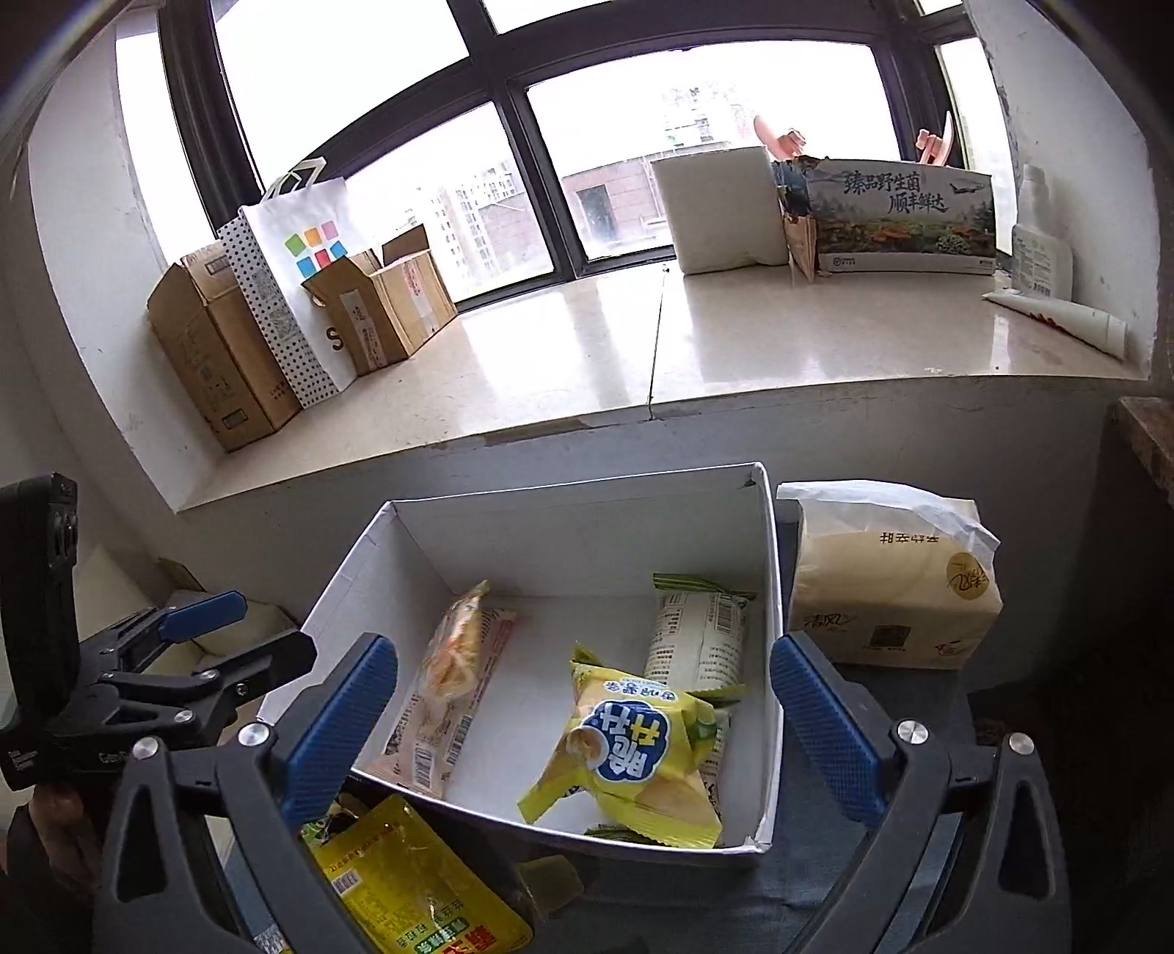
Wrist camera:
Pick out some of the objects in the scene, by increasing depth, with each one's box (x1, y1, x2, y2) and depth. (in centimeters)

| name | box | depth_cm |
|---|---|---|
| yellow food pouch | [518, 661, 721, 848] | 16.8 |
| clear plastic bread package | [776, 480, 1002, 669] | 20.6 |
| clear plastic bread package | [364, 580, 517, 798] | 27.3 |
| white open box | [260, 464, 783, 863] | 33.6 |
| white paper shopping bag | [219, 159, 369, 407] | 53.7 |
| brown cardboard box | [303, 225, 456, 375] | 63.7 |

